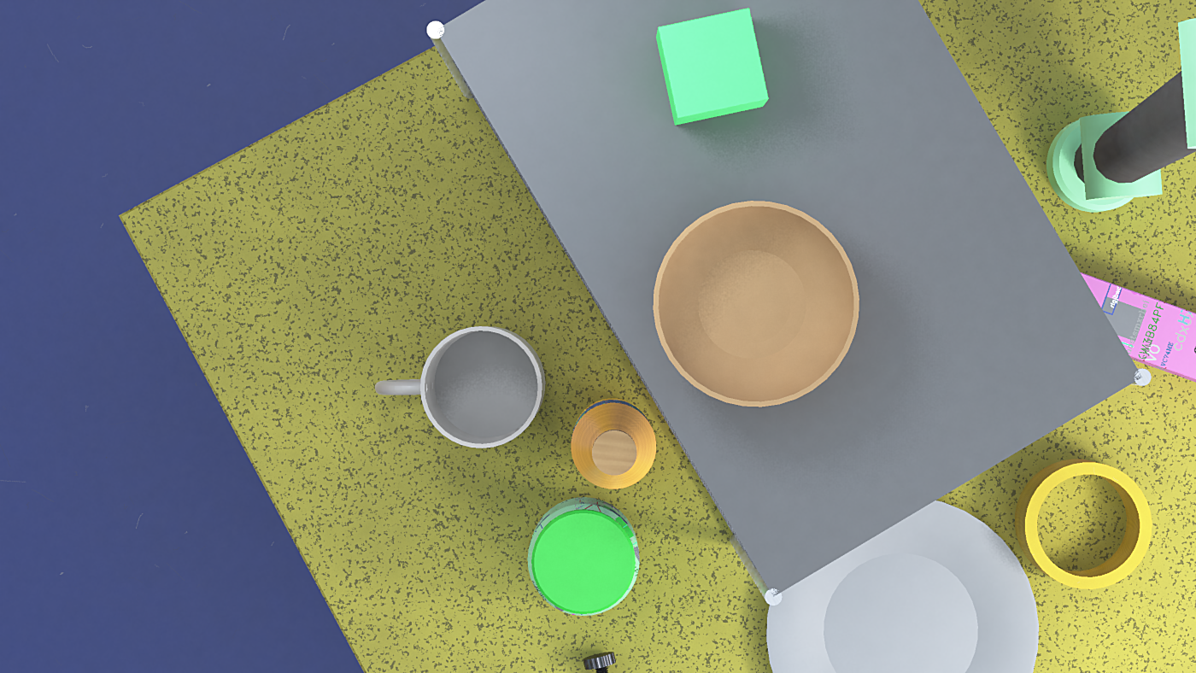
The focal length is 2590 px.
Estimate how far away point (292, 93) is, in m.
2.645
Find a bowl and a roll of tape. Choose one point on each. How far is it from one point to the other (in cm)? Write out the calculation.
Bowl: pixel (756, 303), depth ≈ 154.2 cm
Roll of tape: pixel (1130, 541), depth ≈ 193.1 cm
Difference across the image ≈ 34.8 cm
Depth difference = 193.1 - 154.2 = 38.9 cm
Total distance = √(difference across the image² + depth difference²) = √(34.8² + 38.9²) = 52.2 cm
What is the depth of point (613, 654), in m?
1.946
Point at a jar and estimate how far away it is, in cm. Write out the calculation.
Location: (583, 556)
Opposite edges: (583, 497), (583, 615)
Size in pixels = 615 - 497 = 118 px
Actual size ≈ 8.5 cm
Distance from the camera = focal length · actual size / size in pixels = 2590 · 8.5 / 118 = 186.6 cm
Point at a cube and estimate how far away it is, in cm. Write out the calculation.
Location: (712, 66)
Opposite edges: (701, 17), (722, 114)
Size in pixels = √((722 - 701)² + (114 - 17)²) = 99 px
Actual size ≈ 5.7 cm
Distance from the camera = focal length · actual size / size in pixels = 2590 · 5.7 / 99 = 149.1 cm
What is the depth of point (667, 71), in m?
1.493
